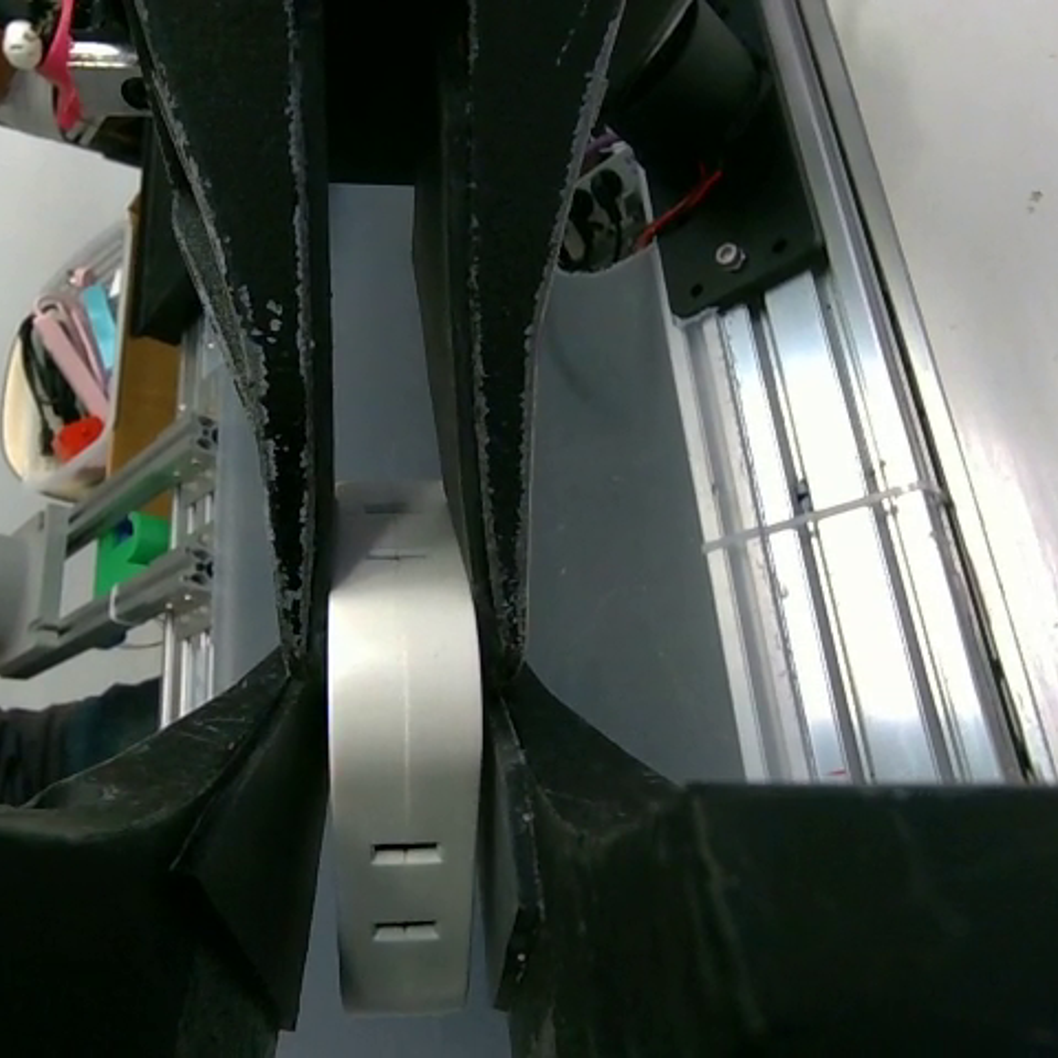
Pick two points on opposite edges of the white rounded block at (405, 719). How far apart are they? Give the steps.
Physical size ≈ 7.2 cm
Edge pixels: (405, 486), (405, 1012)
Apparent size = 1012 − 486 = 526 px
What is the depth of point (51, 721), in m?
1.054
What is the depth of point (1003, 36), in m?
0.328
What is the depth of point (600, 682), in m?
0.400
